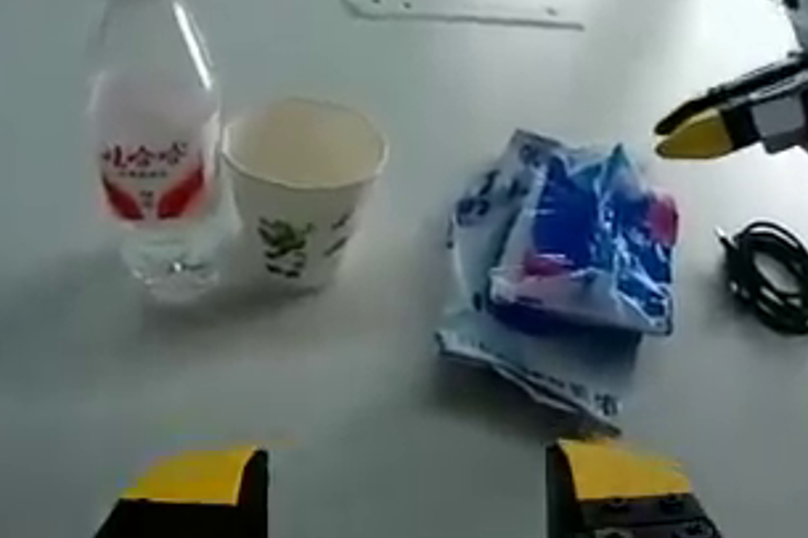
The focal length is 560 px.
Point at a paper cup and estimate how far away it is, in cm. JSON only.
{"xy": [305, 160], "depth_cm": 27.5}
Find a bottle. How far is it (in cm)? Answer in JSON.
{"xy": [154, 80], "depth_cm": 18.1}
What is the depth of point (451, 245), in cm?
31.5
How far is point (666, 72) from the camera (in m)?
0.592
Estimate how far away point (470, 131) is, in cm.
41.7
